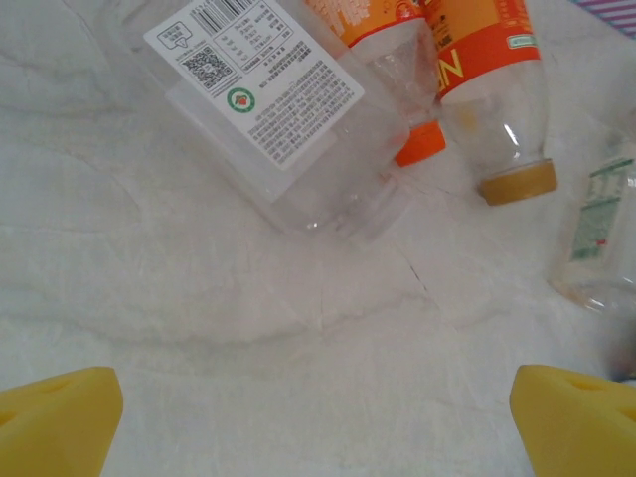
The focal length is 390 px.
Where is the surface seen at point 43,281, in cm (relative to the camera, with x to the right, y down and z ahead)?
(-13.2, 2.1, 19.0)

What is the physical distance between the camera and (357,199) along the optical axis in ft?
0.605

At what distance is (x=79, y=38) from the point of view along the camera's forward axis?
0.212 m

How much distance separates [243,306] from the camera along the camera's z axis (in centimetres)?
21.1

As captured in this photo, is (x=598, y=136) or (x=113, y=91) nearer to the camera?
(x=113, y=91)

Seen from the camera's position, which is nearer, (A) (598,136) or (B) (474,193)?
(B) (474,193)

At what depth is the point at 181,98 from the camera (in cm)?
16.7

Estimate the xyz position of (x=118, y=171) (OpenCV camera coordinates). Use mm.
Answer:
(-103, -36, 206)

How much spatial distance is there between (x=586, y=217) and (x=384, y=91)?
0.159 metres

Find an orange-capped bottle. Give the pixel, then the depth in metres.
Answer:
(397,60), 0.208 metres

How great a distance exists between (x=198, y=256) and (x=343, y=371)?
10.2cm

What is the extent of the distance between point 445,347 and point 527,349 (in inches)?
2.31

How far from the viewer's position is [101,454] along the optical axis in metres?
0.086

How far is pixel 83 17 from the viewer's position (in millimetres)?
214

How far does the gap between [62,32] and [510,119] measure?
0.254 m

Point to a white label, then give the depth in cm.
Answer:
[268, 109], 17.5 cm

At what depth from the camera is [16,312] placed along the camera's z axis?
0.608 feet

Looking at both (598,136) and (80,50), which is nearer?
(80,50)

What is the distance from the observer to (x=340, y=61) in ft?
0.610
